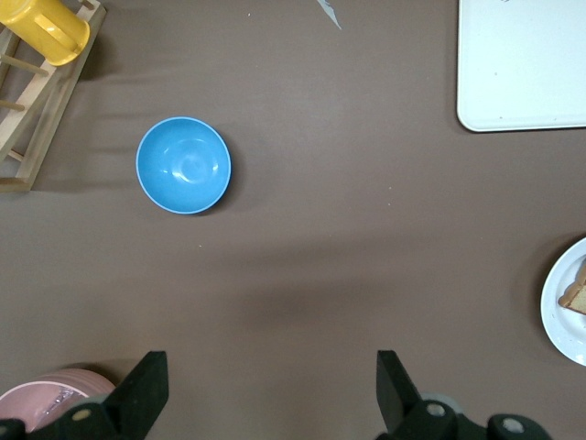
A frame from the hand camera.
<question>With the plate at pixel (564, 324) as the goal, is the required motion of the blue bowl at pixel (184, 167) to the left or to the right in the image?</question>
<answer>Right.</answer>
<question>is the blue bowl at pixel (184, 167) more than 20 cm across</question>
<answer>No.</answer>
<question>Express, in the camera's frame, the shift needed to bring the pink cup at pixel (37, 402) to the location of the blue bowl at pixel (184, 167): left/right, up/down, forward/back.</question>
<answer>Right: 24.4 cm, up: 37.1 cm and back: 2.9 cm.</answer>
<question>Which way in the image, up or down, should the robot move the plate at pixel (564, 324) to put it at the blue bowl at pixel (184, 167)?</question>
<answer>Up.</answer>
